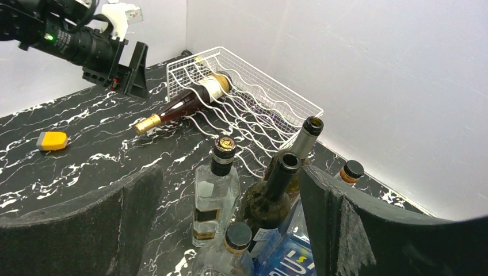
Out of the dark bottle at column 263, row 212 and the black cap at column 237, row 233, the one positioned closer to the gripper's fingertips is the black cap.
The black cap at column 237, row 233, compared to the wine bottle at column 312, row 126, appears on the left side in the image.
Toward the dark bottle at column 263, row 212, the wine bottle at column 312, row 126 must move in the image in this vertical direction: down.
